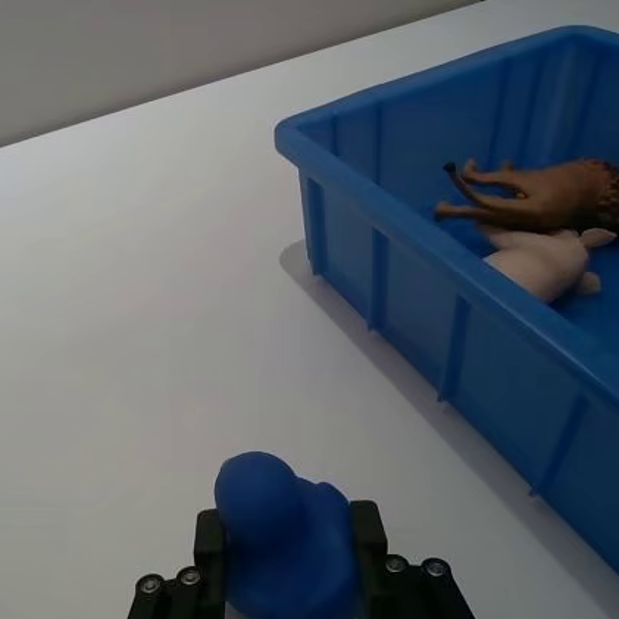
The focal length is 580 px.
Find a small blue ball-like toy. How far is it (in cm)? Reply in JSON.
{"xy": [291, 556], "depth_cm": 16.2}
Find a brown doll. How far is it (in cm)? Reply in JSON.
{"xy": [582, 194], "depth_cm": 24.3}
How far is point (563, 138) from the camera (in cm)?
30.8
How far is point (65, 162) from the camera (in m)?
0.390
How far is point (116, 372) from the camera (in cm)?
25.3
